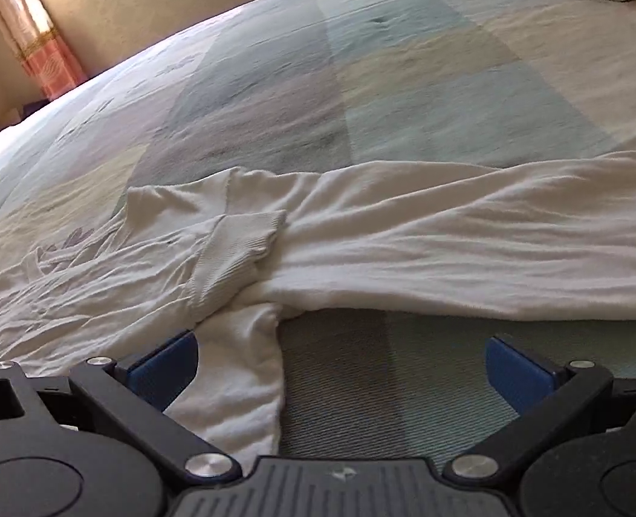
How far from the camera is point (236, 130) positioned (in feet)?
1.290

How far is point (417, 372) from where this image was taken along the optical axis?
171 mm

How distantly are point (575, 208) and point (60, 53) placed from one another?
2.652 metres

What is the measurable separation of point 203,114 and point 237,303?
1.000 ft

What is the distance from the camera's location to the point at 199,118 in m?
0.452

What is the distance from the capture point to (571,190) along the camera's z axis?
0.202m

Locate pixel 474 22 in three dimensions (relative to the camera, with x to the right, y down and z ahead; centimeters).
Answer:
(16.7, -25.4, 41.8)

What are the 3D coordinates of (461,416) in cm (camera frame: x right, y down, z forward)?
(5.1, 5.8, 15.1)

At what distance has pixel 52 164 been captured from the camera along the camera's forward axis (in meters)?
0.560

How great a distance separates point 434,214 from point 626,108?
163mm

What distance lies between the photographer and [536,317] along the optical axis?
164 mm

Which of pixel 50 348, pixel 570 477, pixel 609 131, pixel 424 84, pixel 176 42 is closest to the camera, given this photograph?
pixel 570 477

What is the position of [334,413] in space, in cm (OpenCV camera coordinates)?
(0.6, 6.1, 17.0)

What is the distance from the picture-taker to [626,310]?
0.481 ft

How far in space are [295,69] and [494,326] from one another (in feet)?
1.274

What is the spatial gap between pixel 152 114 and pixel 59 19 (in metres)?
2.351

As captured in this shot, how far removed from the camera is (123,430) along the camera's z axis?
6.5 centimetres

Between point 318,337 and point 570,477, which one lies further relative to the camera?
point 318,337

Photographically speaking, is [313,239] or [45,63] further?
[45,63]

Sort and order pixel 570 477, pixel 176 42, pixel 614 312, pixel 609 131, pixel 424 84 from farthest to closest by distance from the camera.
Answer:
pixel 176 42
pixel 424 84
pixel 609 131
pixel 614 312
pixel 570 477

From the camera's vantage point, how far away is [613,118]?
0.235 metres

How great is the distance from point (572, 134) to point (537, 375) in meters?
0.207

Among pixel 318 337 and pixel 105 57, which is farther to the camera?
pixel 105 57
